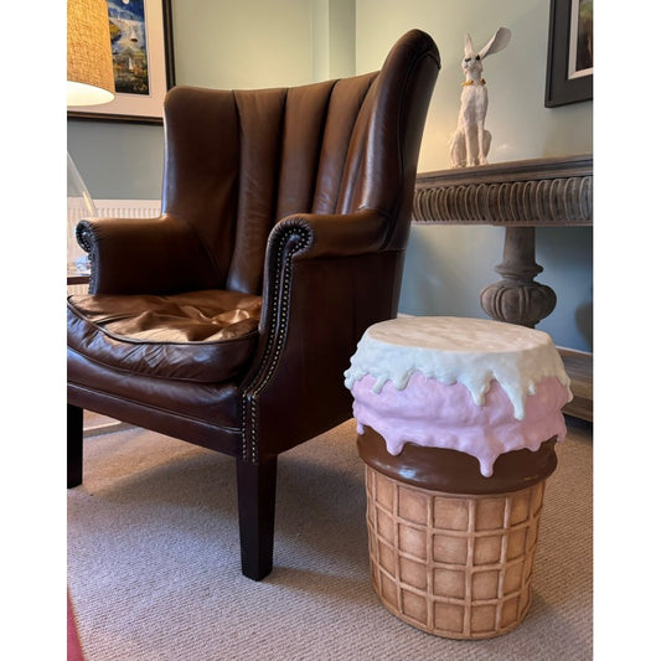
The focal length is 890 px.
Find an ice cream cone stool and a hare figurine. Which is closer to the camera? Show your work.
Ice cream cone stool: pixel (456, 466), depth ≈ 152.9 cm
Hare figurine: pixel (474, 104), depth ≈ 265.4 cm
Compare the depths: 152.9 < 265.4
Answer: ice cream cone stool
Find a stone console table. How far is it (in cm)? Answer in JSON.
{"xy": [520, 220], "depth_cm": 230.6}
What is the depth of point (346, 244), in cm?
178.8
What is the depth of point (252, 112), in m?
2.387
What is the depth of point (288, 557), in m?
1.825
